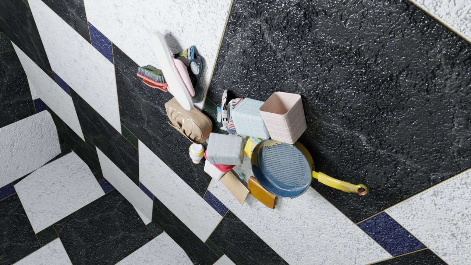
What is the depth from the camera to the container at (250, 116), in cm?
99.5
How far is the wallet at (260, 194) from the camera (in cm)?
132.3
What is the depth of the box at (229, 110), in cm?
110.2
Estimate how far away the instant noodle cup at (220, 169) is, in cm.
127.6
